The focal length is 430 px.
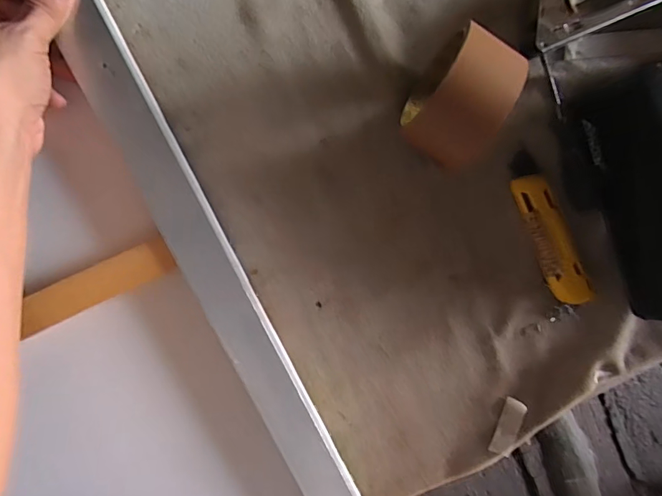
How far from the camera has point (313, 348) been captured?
1.236ft

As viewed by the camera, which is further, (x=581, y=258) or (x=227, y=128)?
(x=581, y=258)

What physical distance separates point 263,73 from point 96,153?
14.2 cm

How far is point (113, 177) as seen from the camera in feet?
1.086

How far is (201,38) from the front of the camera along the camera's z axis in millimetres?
334

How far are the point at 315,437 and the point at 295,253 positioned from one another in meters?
0.155

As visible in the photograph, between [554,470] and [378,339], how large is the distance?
125.5 cm

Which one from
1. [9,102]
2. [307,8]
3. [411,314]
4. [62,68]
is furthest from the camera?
[411,314]

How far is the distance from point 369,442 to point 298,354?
0.109 m

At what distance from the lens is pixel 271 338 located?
0.352m

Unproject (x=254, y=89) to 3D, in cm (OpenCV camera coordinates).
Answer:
(-6.1, -12.6, 34.5)

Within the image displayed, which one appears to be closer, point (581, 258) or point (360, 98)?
point (360, 98)

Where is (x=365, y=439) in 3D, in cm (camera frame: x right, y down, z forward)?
(3.2, 17.5, 39.5)

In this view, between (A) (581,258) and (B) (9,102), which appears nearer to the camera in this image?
(B) (9,102)

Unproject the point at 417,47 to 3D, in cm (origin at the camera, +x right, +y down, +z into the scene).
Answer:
(7.2, -16.5, 35.6)

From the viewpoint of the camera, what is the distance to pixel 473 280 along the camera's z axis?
391 millimetres

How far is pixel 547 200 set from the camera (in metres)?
0.376

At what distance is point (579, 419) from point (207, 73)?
1.457 m

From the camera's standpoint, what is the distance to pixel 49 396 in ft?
1.091

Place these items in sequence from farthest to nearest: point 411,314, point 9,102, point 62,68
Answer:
point 411,314 > point 62,68 > point 9,102

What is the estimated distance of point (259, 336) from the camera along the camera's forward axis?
35.0cm

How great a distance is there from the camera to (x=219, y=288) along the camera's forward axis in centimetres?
34.1

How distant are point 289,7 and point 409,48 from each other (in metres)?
0.102
